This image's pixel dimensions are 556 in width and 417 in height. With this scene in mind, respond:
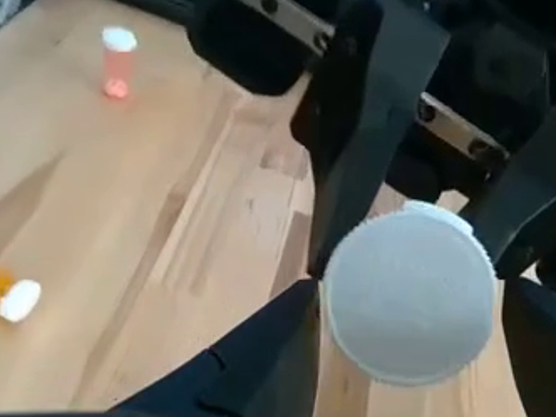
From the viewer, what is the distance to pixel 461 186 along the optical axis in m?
0.181

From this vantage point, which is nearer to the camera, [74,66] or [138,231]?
[138,231]

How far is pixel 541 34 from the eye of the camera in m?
0.154

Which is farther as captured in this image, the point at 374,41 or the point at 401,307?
the point at 374,41

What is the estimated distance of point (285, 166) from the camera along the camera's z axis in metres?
0.528

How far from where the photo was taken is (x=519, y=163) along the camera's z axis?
145 mm

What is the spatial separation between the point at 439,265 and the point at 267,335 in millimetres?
30

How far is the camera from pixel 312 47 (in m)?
0.177

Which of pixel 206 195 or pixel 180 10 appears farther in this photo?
pixel 180 10

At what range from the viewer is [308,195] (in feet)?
1.670

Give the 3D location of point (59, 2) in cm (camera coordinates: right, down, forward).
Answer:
(-22.6, -21.7, 61.4)

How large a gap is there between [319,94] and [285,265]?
0.286 meters

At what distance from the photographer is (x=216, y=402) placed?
6.3cm

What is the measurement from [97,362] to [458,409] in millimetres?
255

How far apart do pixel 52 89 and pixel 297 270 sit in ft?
0.907

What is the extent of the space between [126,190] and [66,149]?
0.062 meters

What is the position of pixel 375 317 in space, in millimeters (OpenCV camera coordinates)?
(17, 18, 89)

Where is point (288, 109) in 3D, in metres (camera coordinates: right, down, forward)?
(0.014, -0.106, 0.590)

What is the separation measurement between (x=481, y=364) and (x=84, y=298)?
30.5 centimetres

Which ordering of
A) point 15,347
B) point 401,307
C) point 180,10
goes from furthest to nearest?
point 180,10, point 15,347, point 401,307

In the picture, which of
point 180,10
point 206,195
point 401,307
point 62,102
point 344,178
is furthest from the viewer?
point 180,10

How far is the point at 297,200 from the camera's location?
19.78 inches

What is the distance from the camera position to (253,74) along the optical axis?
19.1 centimetres
